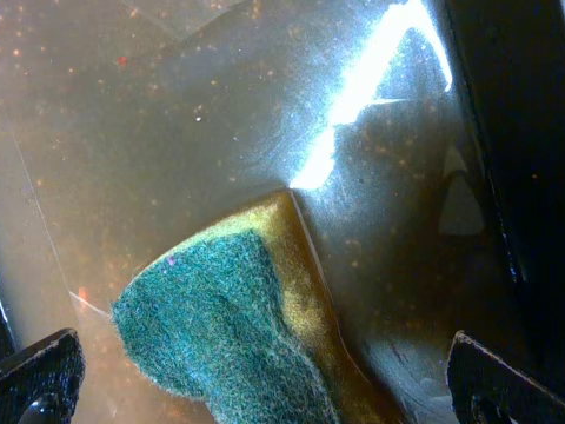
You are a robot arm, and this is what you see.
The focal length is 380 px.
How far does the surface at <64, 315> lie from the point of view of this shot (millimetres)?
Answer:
About 137 millimetres.
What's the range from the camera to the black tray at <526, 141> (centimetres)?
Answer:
About 7.5 centimetres.
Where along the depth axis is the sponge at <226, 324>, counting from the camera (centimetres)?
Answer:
About 10.5 centimetres.
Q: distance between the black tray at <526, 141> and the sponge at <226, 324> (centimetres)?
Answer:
About 8.2 centimetres.
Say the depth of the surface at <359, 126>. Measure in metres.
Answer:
About 0.102 metres.
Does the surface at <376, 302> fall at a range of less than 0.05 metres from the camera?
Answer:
No.
